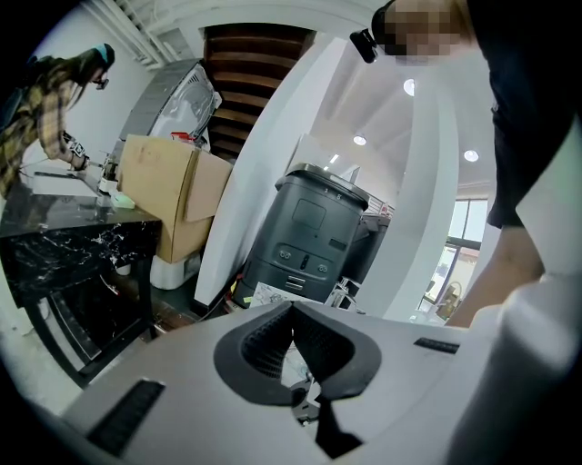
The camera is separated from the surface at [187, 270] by 91.9 cm.
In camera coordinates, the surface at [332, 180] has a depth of 64.3 cm.
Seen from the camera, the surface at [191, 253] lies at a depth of 58.5 cm.
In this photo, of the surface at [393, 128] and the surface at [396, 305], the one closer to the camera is the surface at [396, 305].
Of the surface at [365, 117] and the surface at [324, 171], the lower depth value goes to the surface at [324, 171].
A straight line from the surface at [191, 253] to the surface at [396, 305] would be 97.2 cm long.
